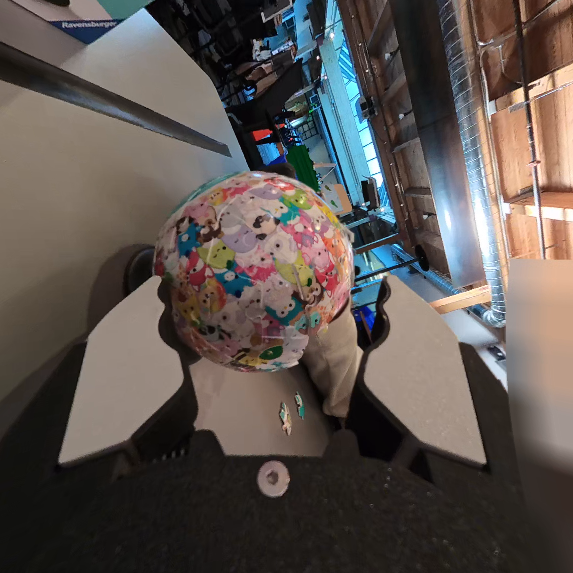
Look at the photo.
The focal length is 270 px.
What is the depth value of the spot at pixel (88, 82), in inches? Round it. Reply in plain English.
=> The spot at pixel (88, 82) has a depth from the camera of 8 in.
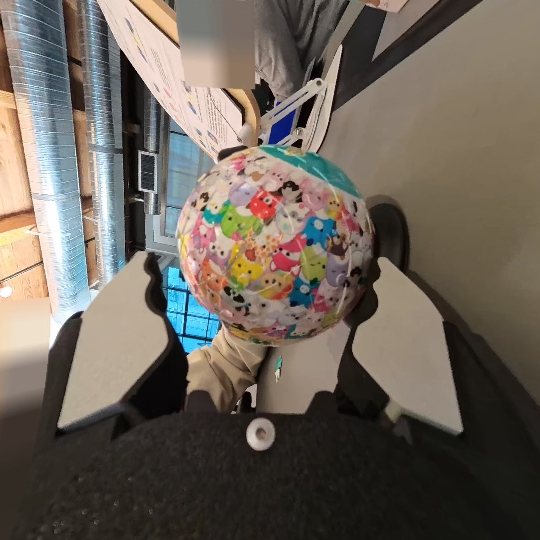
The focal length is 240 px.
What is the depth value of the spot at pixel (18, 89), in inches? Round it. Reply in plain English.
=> The spot at pixel (18, 89) has a depth from the camera of 81 in.
